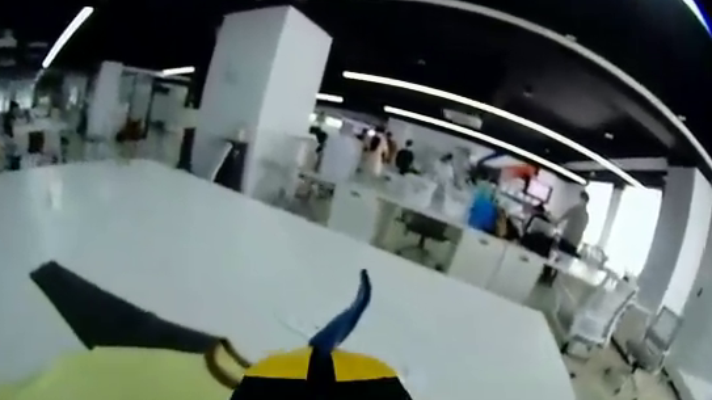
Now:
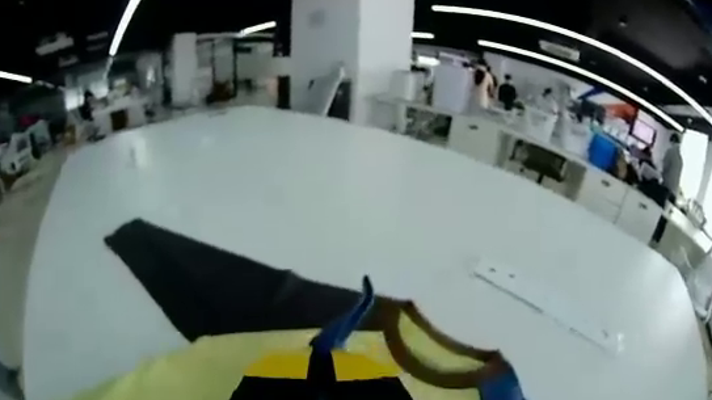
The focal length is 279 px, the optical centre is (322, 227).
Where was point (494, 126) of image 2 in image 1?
[375, 194]
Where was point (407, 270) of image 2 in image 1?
[231, 318]
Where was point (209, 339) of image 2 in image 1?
[100, 348]
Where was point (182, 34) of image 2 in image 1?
[111, 63]
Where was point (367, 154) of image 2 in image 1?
[234, 223]
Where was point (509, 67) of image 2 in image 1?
[412, 132]
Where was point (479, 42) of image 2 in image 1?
[385, 108]
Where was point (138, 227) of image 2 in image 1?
[53, 268]
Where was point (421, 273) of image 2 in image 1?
[241, 321]
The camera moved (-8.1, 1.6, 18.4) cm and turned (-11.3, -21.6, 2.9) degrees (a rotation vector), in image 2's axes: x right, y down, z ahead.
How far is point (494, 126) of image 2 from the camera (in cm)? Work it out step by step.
In image 1: (375, 194)
Lens distortion: too large to triangulate
Depth ≈ 177.7 cm
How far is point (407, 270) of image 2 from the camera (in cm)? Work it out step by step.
In image 1: (231, 318)
Lens distortion: too large to triangulate
Depth ≈ 35.3 cm
